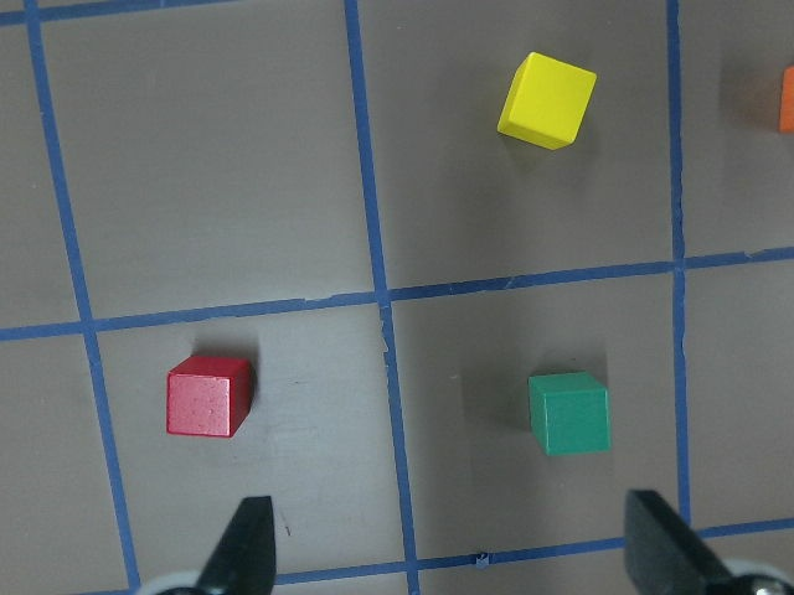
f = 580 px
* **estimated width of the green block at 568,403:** 59 mm
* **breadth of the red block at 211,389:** 63 mm
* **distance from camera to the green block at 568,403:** 429 mm
